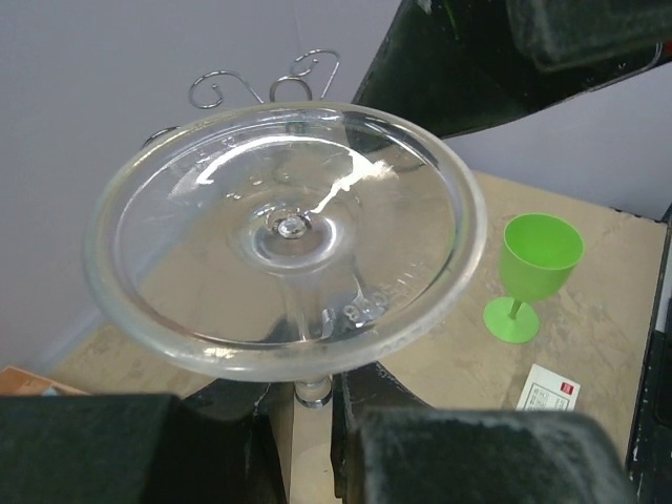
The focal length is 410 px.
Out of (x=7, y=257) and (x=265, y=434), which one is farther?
(x=7, y=257)

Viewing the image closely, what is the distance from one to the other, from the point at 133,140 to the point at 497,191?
616 millimetres

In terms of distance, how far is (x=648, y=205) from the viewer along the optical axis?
691 mm

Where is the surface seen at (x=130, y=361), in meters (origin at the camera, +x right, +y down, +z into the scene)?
(-0.305, 0.153, 0.586)

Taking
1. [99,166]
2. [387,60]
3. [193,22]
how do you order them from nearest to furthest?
[387,60] → [99,166] → [193,22]

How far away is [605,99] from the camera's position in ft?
2.024

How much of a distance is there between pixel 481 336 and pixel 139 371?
0.482 m

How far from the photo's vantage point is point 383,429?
1.36 inches

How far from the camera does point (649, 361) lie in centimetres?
51.0

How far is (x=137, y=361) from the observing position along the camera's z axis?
0.585 metres

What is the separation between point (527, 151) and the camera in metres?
0.742

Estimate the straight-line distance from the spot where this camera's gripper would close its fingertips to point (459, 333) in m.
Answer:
0.458

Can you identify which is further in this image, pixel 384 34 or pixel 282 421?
pixel 384 34

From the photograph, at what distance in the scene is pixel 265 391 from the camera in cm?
8.0

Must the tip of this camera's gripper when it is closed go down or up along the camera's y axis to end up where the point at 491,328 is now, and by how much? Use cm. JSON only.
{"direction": "down", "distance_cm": 7.6}

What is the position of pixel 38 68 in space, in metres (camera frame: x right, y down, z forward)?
(-0.360, -0.222, 0.480)

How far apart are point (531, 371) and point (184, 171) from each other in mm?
504

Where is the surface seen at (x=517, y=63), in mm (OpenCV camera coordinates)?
(59, -64, 135)

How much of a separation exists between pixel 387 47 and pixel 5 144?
0.550 metres

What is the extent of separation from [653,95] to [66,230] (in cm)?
85.9

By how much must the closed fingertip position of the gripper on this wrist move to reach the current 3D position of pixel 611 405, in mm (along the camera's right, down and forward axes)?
(332, 155, 335)

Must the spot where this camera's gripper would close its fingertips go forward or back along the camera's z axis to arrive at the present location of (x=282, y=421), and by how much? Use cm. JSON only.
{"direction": "back", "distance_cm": 6.0}

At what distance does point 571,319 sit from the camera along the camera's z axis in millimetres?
561

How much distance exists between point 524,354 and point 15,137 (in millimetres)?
691

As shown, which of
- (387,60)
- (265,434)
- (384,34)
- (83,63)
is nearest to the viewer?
(265,434)

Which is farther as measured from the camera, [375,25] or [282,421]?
[375,25]

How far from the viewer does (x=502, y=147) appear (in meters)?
0.763
